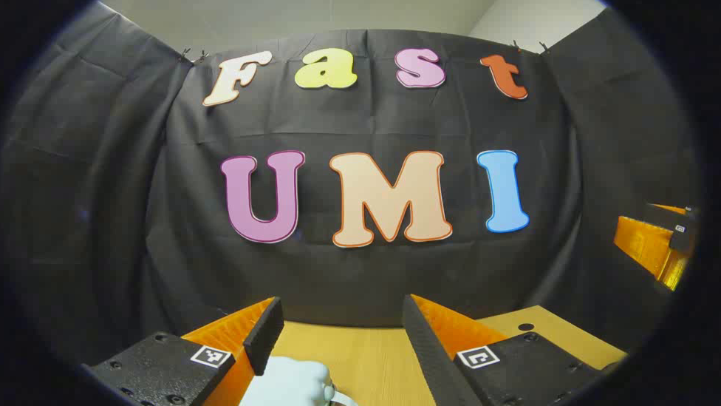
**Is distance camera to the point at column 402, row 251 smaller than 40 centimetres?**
Nope

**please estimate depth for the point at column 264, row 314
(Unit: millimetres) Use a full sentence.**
The camera is separated from the point at column 264, row 314 by 116 millimetres.

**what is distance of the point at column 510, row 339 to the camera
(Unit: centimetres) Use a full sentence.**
Along the camera's viewing axis, the point at column 510, row 339 is 7.1 centimetres out.

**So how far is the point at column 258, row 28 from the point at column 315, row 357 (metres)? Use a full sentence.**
The point at column 258, row 28 and the point at column 315, row 357 sit about 2.060 metres from each other.

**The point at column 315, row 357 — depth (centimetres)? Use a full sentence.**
From the lens, the point at column 315, row 357 is about 48.1 centimetres away.

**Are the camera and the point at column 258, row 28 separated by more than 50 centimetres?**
Yep

